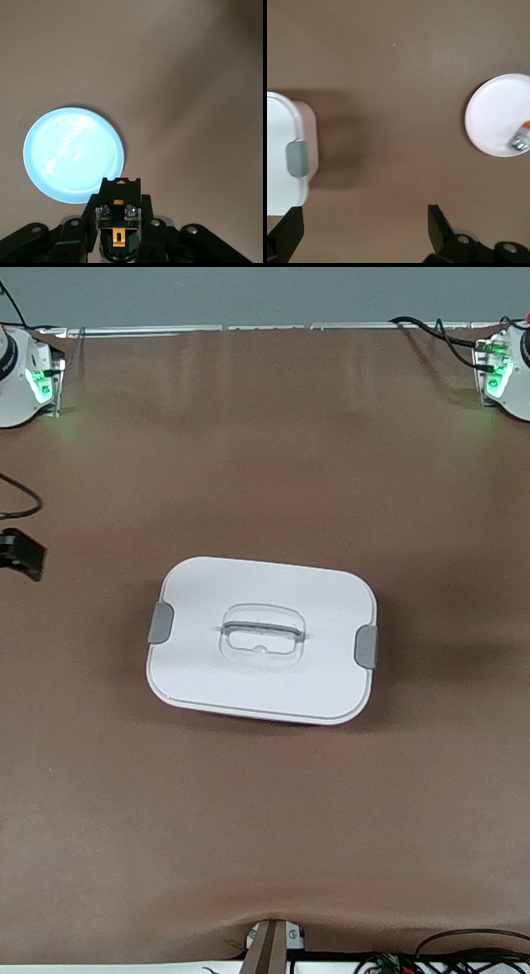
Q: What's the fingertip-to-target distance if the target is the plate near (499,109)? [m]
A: 0.439
